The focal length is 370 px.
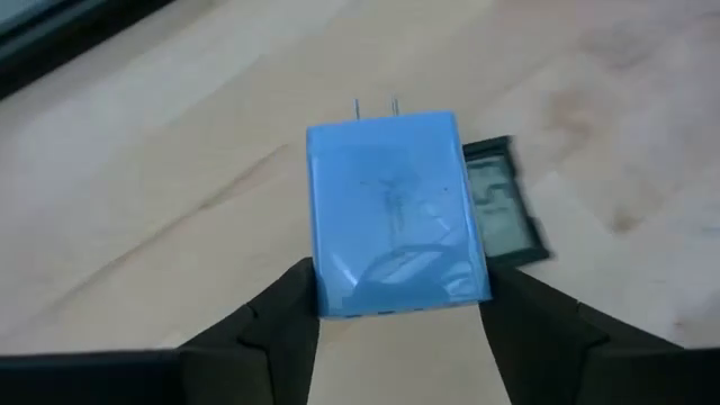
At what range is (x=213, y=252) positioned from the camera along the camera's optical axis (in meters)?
0.179

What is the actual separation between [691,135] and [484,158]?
4.68 inches

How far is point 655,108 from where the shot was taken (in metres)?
0.196

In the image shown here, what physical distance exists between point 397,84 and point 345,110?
0.032m

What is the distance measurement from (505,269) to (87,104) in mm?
226

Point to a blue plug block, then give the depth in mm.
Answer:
(394,214), 96 mm

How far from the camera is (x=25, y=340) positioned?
0.170 metres

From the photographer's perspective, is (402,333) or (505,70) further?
(505,70)

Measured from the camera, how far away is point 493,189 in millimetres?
172

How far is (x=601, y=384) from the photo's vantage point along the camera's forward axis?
56mm

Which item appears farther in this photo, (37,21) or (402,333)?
(37,21)

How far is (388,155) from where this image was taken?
0.101 m

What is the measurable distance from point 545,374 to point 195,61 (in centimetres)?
21.8

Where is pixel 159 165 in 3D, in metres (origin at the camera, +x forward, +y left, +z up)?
(0.189, 0.107, 0.021)

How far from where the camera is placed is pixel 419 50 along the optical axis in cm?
20.4

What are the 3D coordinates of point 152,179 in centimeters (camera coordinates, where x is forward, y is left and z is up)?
(18.8, 10.9, 1.4)

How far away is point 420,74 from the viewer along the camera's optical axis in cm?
20.1
